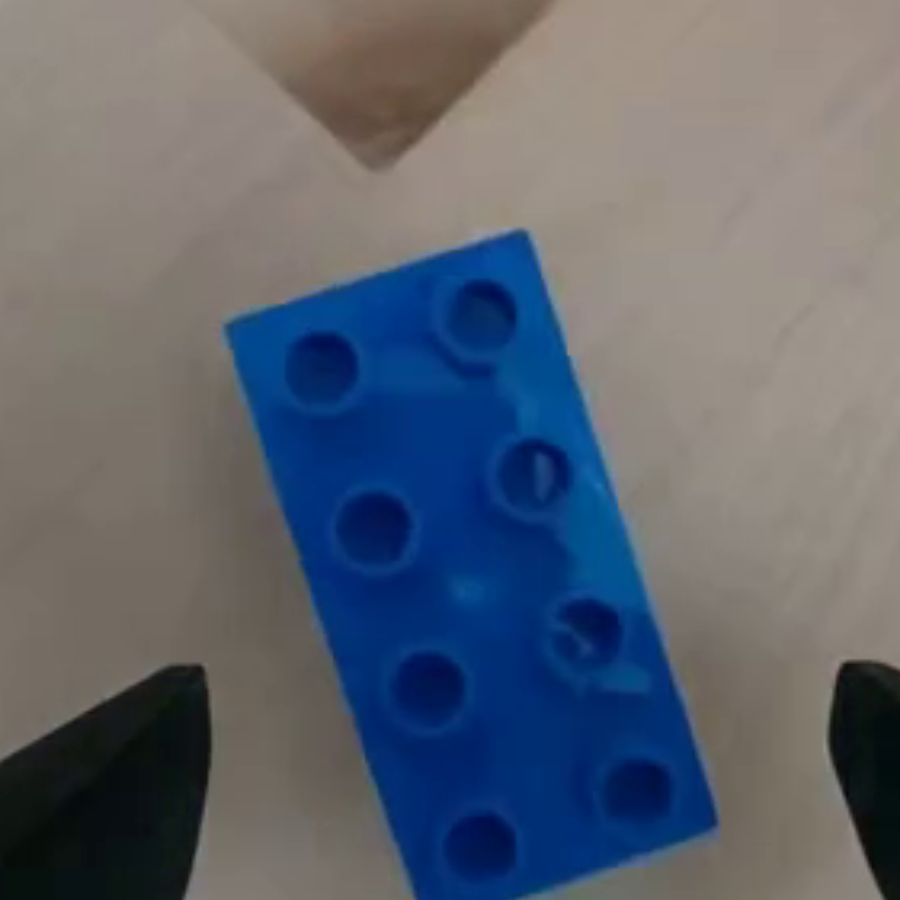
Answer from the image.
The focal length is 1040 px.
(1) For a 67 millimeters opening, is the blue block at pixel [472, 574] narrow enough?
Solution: yes
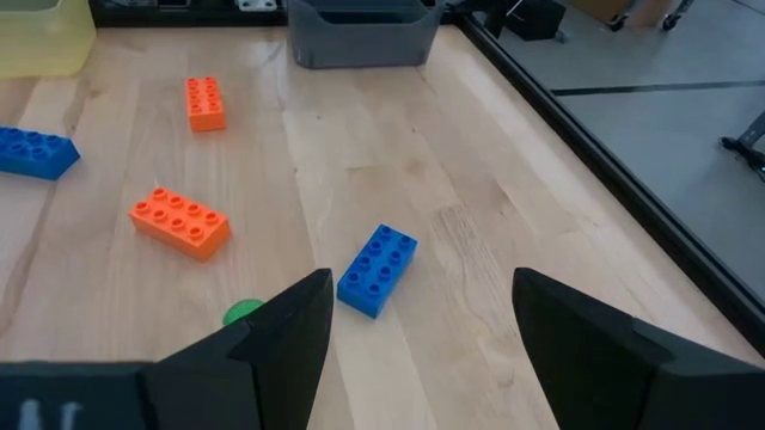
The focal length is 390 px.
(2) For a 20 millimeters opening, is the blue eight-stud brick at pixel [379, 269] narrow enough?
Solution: no
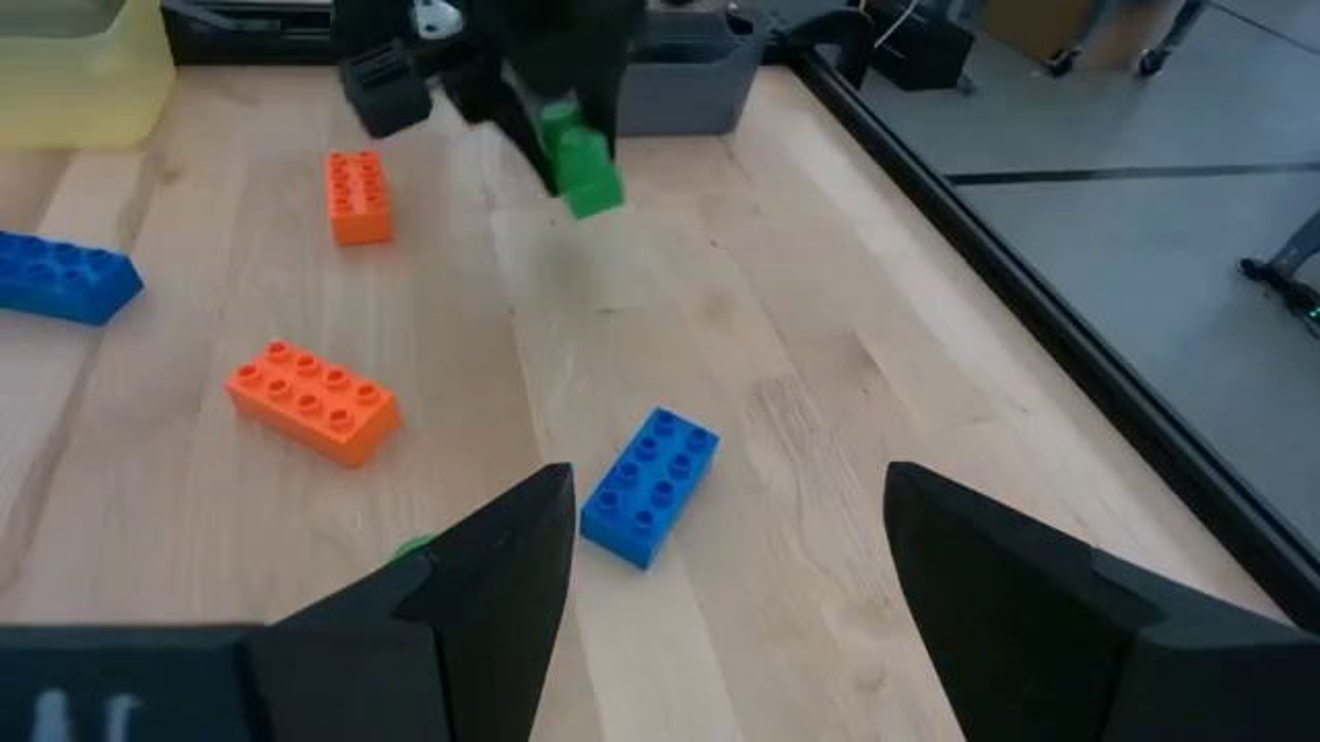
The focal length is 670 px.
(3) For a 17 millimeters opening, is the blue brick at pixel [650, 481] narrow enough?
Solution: no
